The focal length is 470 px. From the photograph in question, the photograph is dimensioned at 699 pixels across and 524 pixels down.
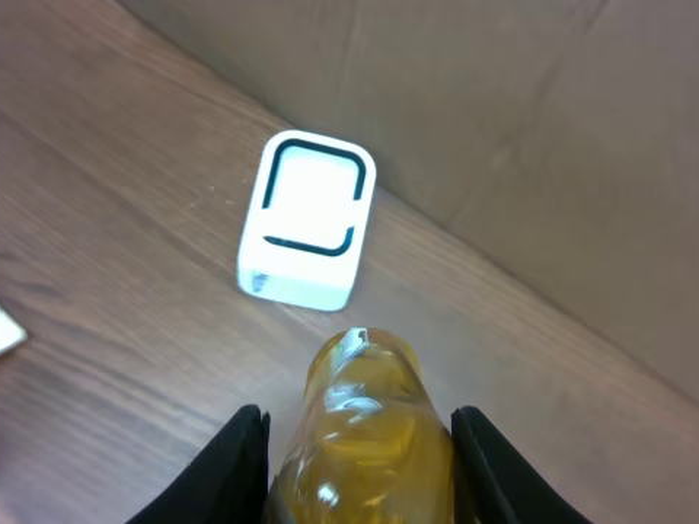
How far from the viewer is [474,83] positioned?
0.326 m

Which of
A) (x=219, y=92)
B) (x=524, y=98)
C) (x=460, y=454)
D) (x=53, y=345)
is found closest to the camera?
(x=460, y=454)

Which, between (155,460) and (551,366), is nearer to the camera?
(155,460)

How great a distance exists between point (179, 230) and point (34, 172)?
5.35 inches

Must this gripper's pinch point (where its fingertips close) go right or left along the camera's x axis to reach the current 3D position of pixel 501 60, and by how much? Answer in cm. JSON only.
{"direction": "right", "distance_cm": 9.5}

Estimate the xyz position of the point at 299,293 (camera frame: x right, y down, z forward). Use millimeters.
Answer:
(-39, 25, 379)

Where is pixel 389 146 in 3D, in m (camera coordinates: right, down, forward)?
(0.037, -0.105, 0.425)

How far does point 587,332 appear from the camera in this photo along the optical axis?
1.424 feet

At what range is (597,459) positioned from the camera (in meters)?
0.387

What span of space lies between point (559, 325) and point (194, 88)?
429mm

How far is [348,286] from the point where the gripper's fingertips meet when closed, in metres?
0.267

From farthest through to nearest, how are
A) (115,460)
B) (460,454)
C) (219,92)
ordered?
(219,92) > (115,460) > (460,454)

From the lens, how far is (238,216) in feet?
1.415

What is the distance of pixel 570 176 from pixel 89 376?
38.1 centimetres

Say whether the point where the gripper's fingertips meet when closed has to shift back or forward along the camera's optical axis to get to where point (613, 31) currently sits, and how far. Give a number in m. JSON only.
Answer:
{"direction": "forward", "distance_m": 0.153}

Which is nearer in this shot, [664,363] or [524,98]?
[524,98]

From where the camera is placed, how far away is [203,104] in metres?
0.478

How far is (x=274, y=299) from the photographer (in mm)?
397

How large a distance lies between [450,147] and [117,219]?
0.948 feet

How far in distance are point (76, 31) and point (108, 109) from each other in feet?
0.357

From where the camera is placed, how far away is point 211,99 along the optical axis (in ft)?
1.582

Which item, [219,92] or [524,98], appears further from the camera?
[219,92]

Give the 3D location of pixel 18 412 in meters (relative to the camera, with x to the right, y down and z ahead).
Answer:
(-0.232, 0.106, 0.342)

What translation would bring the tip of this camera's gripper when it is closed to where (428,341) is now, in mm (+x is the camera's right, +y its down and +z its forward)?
(65, 34, 313)

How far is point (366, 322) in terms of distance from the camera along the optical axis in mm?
408

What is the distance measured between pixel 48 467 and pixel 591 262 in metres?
0.430

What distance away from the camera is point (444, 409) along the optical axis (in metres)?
0.386
